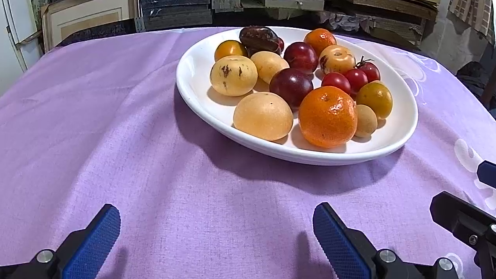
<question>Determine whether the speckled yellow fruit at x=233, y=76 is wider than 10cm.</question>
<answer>Nope.</answer>
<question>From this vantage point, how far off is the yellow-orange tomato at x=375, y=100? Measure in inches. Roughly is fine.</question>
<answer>Approx. 7in.</answer>
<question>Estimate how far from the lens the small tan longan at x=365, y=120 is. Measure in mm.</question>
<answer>Approx. 178mm.</answer>
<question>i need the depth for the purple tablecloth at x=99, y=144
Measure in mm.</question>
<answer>Approx. 178mm.</answer>
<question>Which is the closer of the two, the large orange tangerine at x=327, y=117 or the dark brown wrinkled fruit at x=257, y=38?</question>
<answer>The large orange tangerine.</answer>
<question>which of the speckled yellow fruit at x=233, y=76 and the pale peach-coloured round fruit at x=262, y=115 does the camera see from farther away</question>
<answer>The speckled yellow fruit.</answer>
